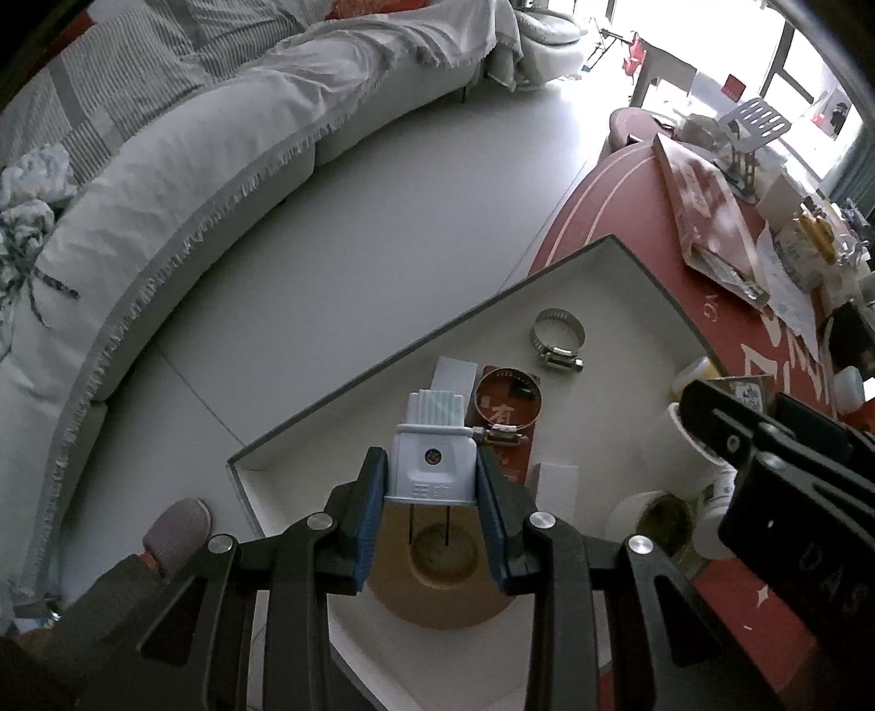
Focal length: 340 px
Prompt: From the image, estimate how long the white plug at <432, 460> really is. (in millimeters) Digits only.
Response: 40

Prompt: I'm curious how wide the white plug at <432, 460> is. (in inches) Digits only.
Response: 1.1

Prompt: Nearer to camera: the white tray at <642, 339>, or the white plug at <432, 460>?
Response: white plug

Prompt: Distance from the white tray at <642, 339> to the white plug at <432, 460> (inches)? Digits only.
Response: 7.3

